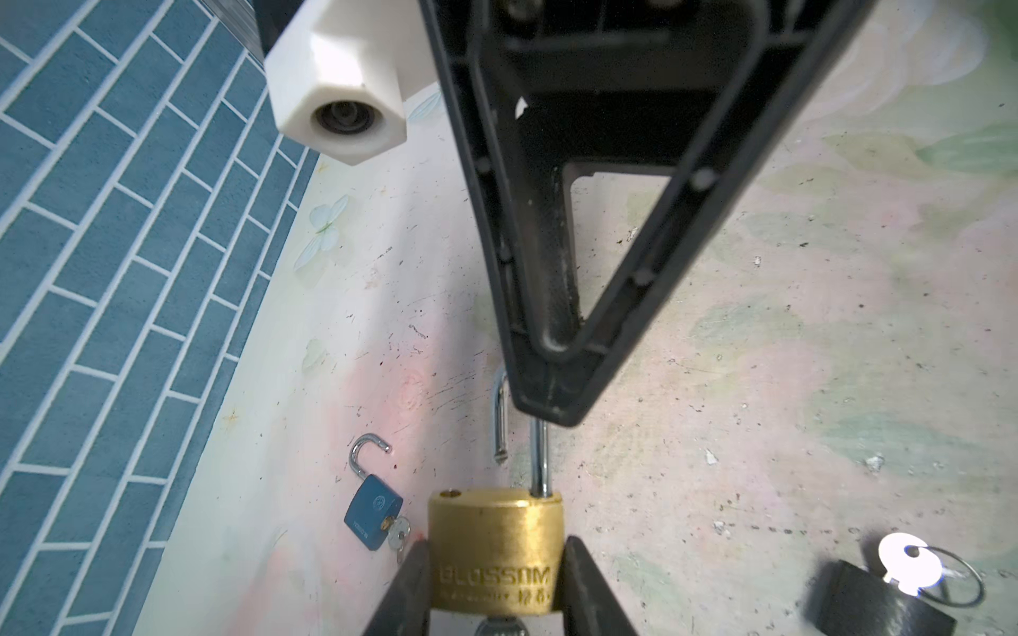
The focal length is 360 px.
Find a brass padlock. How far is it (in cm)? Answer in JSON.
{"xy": [496, 531], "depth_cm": 8.8}
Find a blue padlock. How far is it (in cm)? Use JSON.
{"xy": [376, 504], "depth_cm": 26.2}
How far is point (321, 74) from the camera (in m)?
0.095
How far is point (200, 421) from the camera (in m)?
0.456
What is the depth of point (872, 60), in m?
0.228
